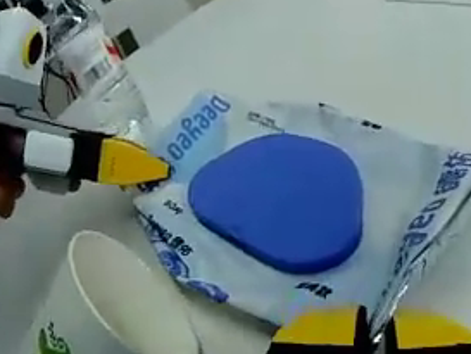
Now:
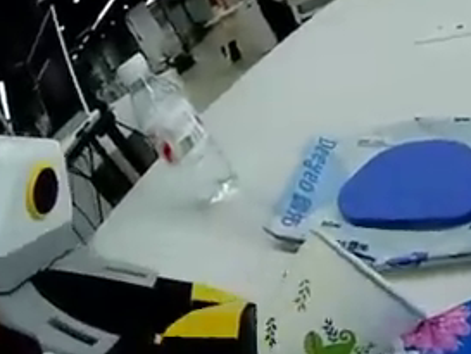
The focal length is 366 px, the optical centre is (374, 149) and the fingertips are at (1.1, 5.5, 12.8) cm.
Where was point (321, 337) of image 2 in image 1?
[47, 338]
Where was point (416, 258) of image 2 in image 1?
[216, 295]
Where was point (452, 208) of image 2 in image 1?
[292, 248]
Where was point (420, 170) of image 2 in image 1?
[287, 177]
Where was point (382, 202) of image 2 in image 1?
[227, 204]
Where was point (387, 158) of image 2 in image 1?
[265, 146]
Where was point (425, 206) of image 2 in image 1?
[266, 231]
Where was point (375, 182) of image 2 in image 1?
[235, 173]
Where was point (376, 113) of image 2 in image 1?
[298, 77]
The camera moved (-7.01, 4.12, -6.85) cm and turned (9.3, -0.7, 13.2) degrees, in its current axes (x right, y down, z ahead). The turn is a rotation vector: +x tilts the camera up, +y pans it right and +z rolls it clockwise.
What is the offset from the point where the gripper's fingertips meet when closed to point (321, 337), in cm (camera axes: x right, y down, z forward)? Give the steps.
Same point in image 1: (47, 338)
Lens distortion: too large to triangulate
Depth by eye ≈ 13.8 cm
Right of the camera ≈ -2.2 cm
Down from the camera ≈ 7.9 cm
From the fingertips = (right, down, depth) − fingertips = (-2.2, 7.9, 13.8) − (1.1, 5.5, 12.8) = (-3.3, 2.4, 1.0) cm
Between the fingers? no
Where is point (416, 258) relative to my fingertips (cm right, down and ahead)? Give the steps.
Same point in image 1: (216, 295)
Lens distortion: too large to triangulate
Depth by eye ≈ 20.1 cm
Right of the camera ≈ 2.4 cm
Down from the camera ≈ 6.2 cm
From the fingertips = (right, down, depth) − fingertips = (2.4, 6.2, 20.1) − (1.1, 5.5, 12.8) = (1.3, 0.7, 7.3) cm
Between the fingers? no
